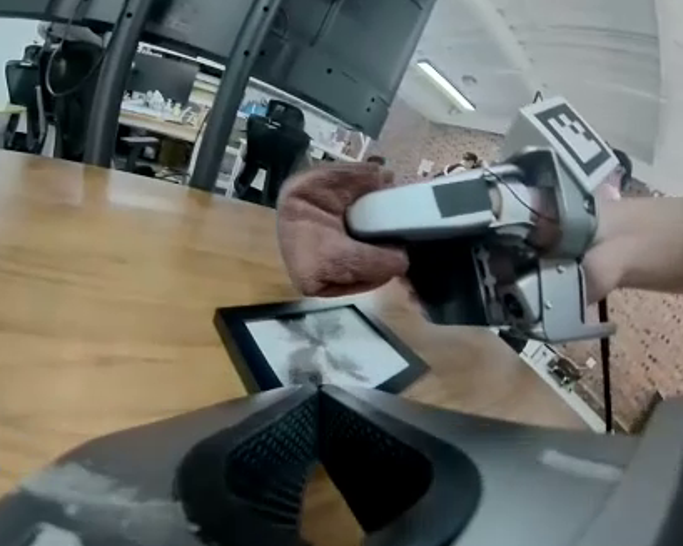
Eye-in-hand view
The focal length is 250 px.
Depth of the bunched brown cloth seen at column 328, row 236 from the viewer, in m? approx. 0.137 metres
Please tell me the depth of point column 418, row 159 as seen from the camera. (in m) approx. 4.308 metres
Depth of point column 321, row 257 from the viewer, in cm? approx. 13.5 centimetres
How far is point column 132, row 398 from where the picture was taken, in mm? approx. 97 millimetres
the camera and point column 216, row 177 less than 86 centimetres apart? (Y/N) Y
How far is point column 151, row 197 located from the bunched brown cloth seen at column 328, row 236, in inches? approx. 12.4 inches
